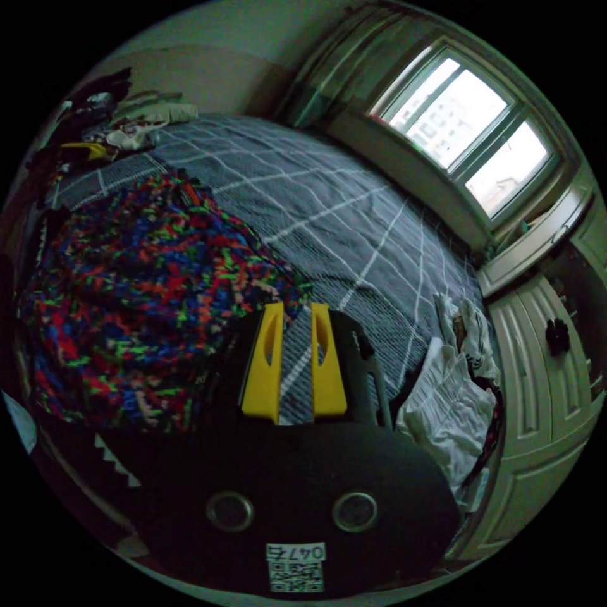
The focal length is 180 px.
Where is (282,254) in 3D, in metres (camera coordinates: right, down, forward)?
(-0.046, -0.121, 0.398)

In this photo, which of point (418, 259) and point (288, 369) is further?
point (418, 259)

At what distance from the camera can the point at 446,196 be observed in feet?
4.434

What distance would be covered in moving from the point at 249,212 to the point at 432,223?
197.3 cm

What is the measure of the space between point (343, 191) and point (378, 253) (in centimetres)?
41.6

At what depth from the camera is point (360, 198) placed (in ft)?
2.738

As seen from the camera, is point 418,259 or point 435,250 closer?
point 418,259

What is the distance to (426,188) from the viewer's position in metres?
1.420

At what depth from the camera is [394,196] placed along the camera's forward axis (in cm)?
124.4

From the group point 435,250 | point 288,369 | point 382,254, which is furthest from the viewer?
point 435,250

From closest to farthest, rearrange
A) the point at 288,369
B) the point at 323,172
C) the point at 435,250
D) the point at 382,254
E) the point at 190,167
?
the point at 288,369
the point at 190,167
the point at 382,254
the point at 323,172
the point at 435,250

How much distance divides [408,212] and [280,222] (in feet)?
4.298

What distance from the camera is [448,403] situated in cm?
28.4

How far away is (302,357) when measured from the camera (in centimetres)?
31.2

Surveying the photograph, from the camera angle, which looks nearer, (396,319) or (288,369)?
(288,369)

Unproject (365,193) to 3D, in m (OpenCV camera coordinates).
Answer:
(0.383, -0.695, 0.923)

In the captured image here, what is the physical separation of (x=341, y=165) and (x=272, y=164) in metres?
0.712

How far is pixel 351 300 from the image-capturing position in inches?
16.92

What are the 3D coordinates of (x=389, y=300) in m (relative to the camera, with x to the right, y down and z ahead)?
(0.260, -0.021, 0.498)

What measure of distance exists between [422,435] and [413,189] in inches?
87.98

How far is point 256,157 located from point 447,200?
2.031 metres

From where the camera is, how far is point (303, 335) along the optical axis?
33.3 centimetres

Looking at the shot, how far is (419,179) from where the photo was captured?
4.575 ft
